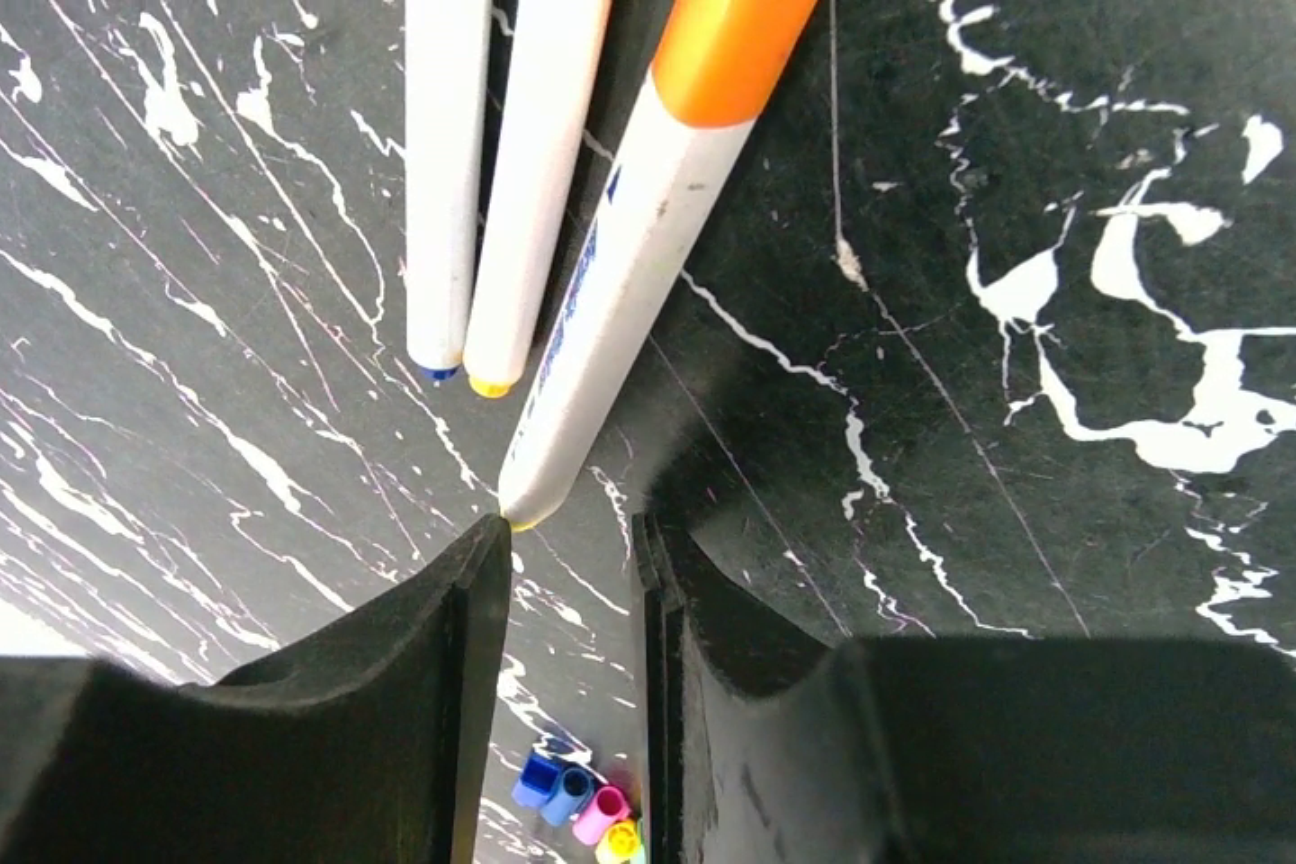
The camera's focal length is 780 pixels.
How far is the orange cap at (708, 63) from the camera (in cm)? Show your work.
True span ≈ 1.3 cm
Edges: (652, 63), (783, 63)
Span in the image = 783 − 652 = 131 px
Depth = focal length × true span ÷ span in the image = 780 × 1.3 ÷ 131 = 7.7 cm
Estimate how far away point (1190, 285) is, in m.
0.082
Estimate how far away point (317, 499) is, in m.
0.199
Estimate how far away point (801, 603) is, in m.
0.151
